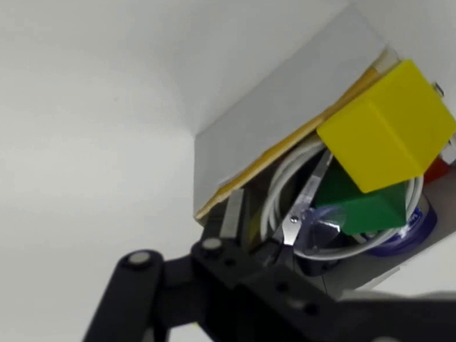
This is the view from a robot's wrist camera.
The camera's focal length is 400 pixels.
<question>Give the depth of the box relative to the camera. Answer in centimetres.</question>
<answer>28.0 centimetres</answer>
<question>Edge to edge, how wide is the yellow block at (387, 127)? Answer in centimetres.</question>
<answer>6.8 centimetres</answer>
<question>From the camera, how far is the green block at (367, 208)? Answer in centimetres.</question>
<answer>27.6 centimetres</answer>
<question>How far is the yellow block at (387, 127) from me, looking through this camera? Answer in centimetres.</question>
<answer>20.1 centimetres</answer>
